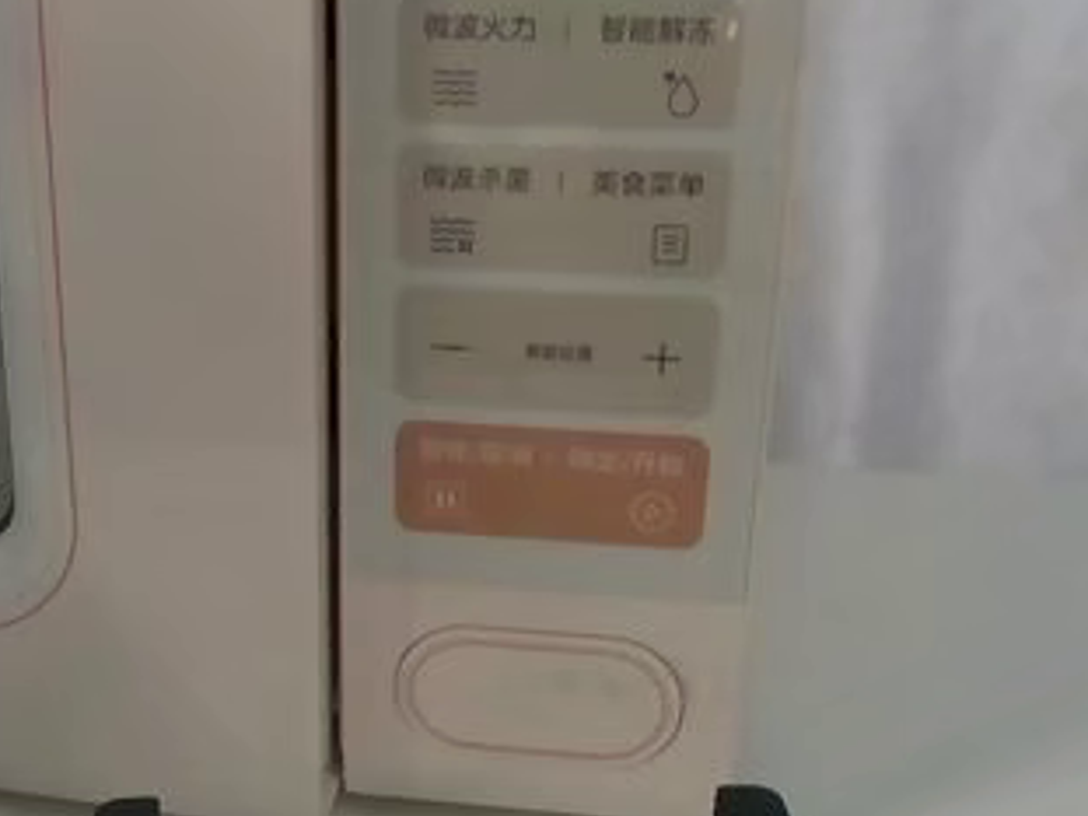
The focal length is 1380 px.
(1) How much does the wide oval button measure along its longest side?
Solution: approximately 0.057m
